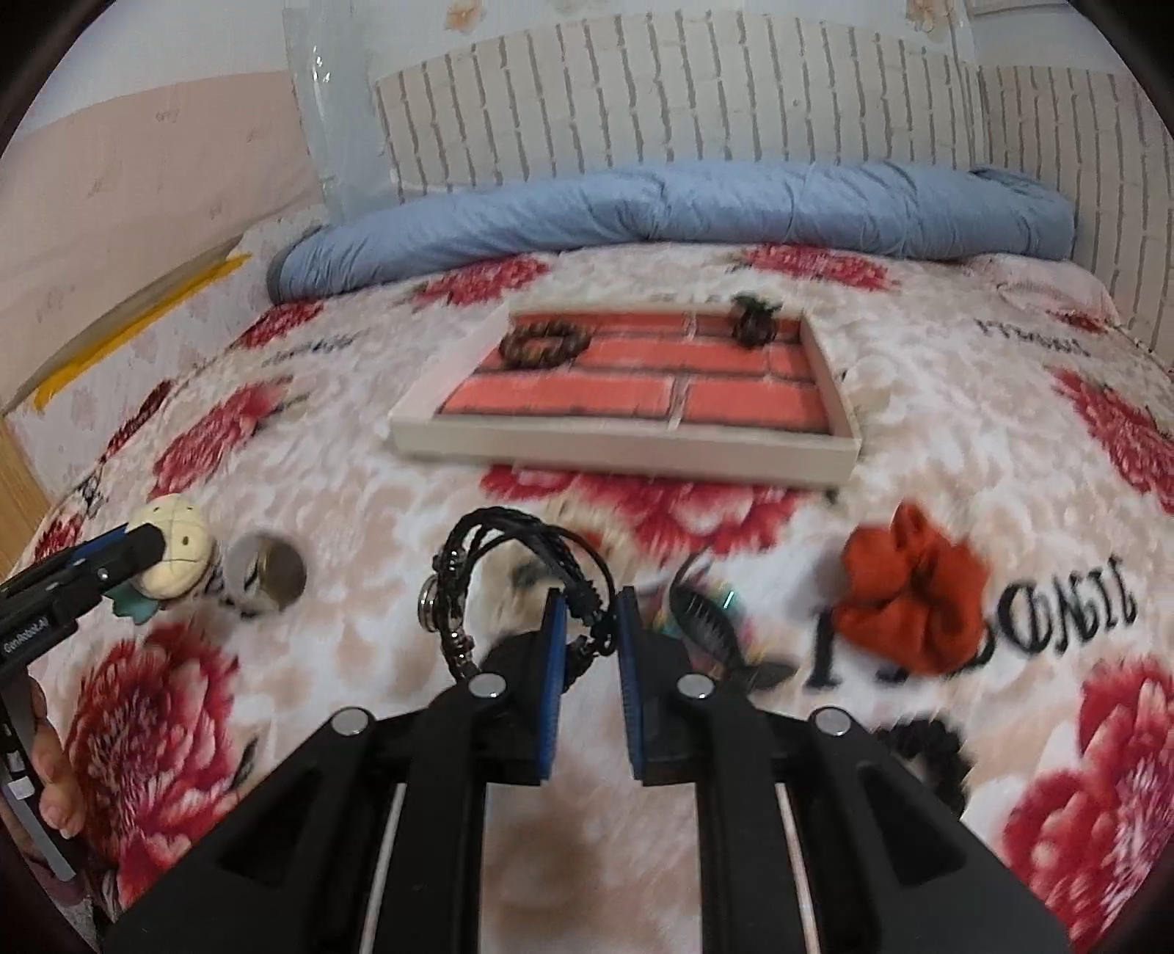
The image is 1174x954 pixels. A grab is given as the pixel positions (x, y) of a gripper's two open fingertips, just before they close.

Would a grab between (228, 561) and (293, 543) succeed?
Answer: Yes

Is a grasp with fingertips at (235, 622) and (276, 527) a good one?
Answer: Yes

